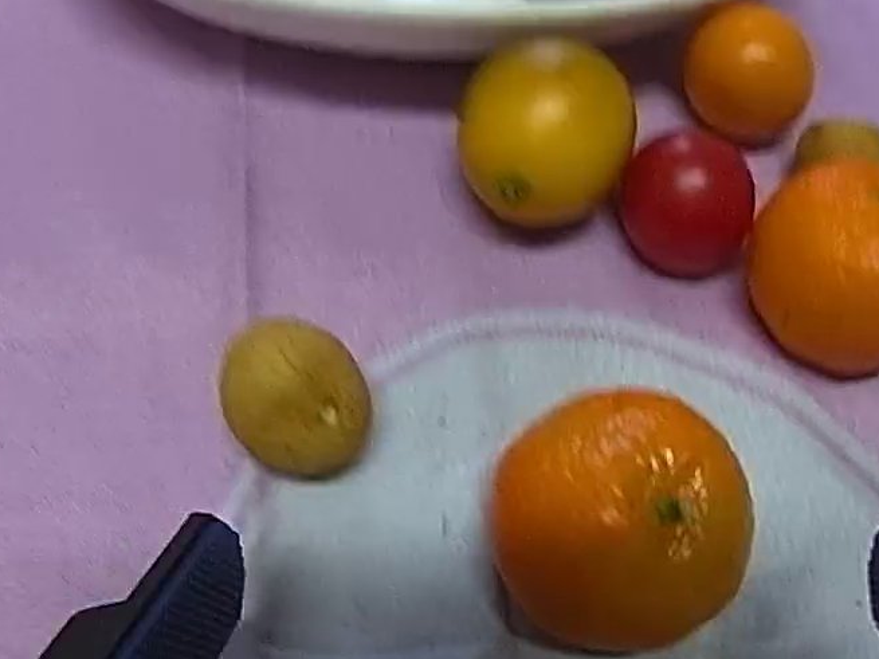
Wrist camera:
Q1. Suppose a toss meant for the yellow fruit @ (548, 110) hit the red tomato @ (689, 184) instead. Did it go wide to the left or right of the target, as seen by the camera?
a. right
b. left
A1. a.

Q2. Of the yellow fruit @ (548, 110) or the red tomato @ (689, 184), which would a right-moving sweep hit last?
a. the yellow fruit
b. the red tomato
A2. b.

